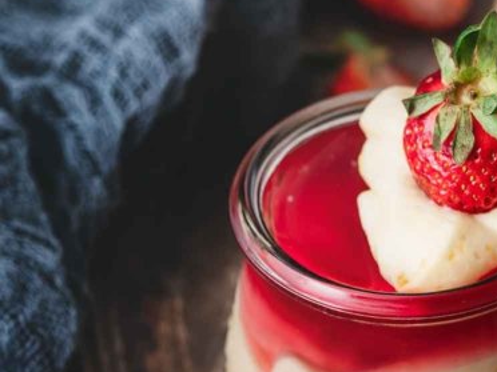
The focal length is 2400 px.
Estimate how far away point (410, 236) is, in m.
0.48
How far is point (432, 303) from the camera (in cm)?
47.5
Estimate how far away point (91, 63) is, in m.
0.58
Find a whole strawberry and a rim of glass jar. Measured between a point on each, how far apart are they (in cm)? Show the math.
Whole strawberry: at (470, 122), depth ≈ 46.8 cm
Rim of glass jar: at (388, 300), depth ≈ 47.4 cm
Gap in the image plane ≈ 3.9 cm
Depth gap = 47.4 − 46.8 = 0.6 cm
Straight-line distance = √(gap in the image plane² + depth gap²) = √(3.9² + 0.6²) = 3.9 cm
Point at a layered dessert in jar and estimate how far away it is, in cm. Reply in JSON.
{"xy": [406, 314], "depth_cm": 47.4}
